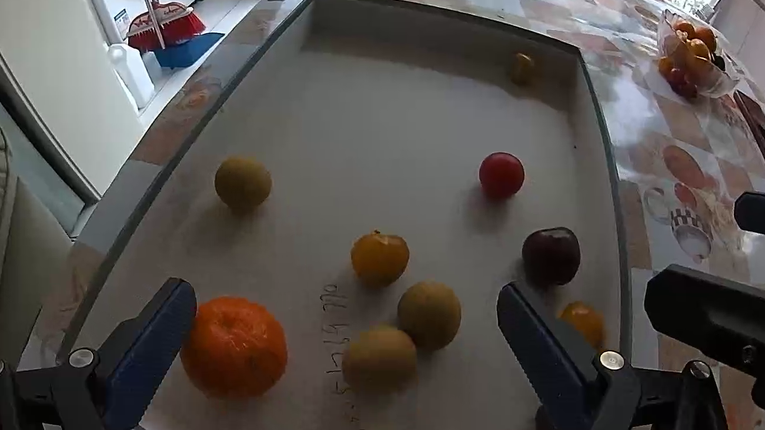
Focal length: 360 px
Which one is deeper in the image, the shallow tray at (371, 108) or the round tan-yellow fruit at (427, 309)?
It would be the shallow tray.

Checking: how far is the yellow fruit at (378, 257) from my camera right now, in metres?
Close to 0.13 m.

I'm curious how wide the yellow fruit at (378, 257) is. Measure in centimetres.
2 cm, roughly.

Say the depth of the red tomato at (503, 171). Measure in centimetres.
That's 16 cm.

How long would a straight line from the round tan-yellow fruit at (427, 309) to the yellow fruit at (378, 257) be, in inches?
My estimate is 1 in.

